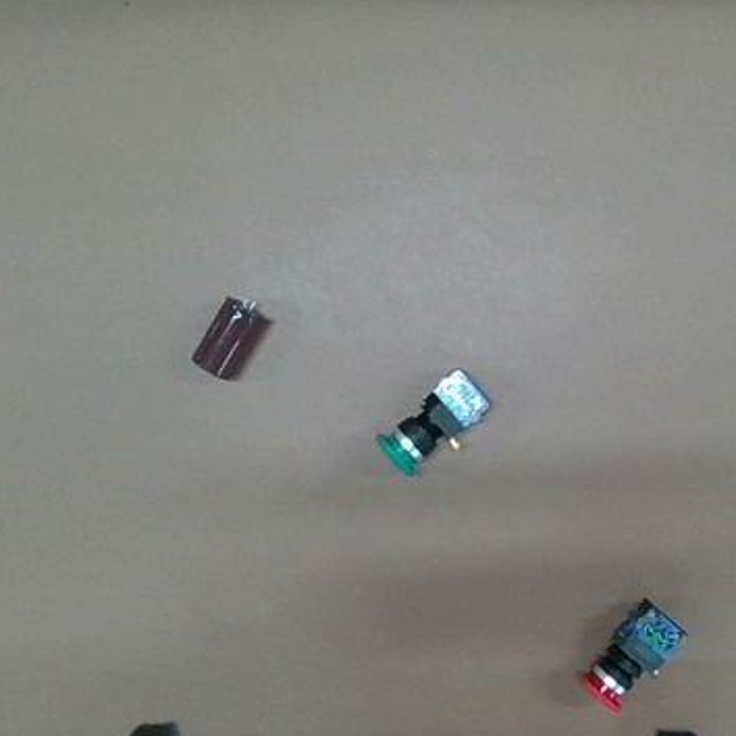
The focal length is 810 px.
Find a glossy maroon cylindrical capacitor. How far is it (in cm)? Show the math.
Location: (238, 327)
Endpoints: (210, 373), (252, 304)
Size in pixels = sqrt((252 - 210)^2 + (373 - 304)^2) = 81 px
True size: about 5.5 cm
Distance = focal length * true size / size in pixels = 810 * 5.5 / 81 = 55.0 cm
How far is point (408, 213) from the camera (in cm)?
55.9
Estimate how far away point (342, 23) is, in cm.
54.3
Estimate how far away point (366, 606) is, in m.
0.592
